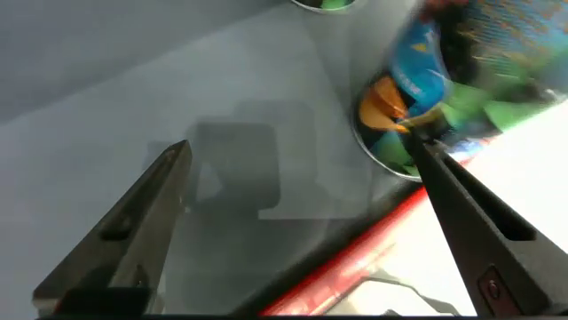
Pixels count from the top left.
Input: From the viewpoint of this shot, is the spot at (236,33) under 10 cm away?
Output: no
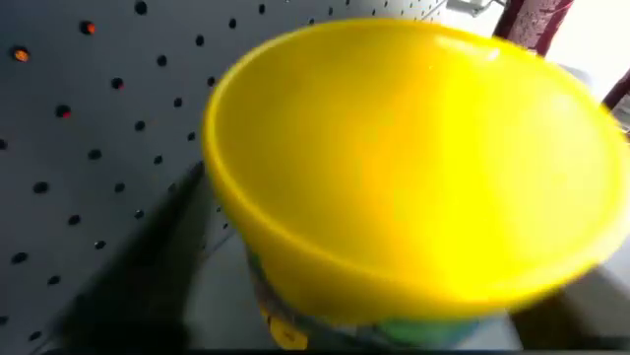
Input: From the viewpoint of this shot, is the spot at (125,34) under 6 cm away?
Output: no
